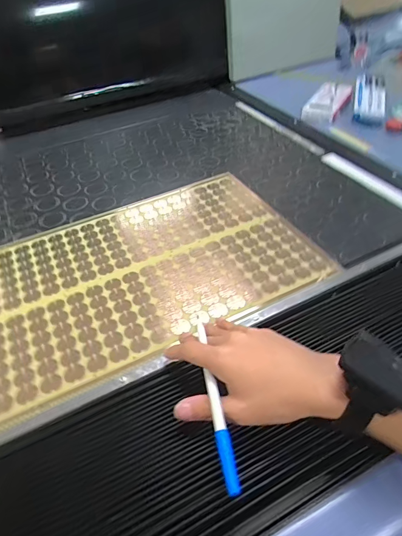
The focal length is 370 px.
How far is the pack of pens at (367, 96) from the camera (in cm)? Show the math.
Edges: (370, 74), (368, 125)
Actual span ≈ 11.6 cm
Span in the image = √((370 − 368)² + (125 − 74)²) = 51 px
Depth = focal length × actual span / span in the image = 370 × 11.6 / 51 = 84.2 cm
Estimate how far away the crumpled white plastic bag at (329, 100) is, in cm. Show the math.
Edges: (343, 83), (311, 123)
Actual span ≈ 11.7 cm
Span in the image = √((343 − 311)² + (123 − 83)²) = 51 px
Depth = focal length × actual span / span in the image = 370 × 11.7 / 51 = 84.9 cm
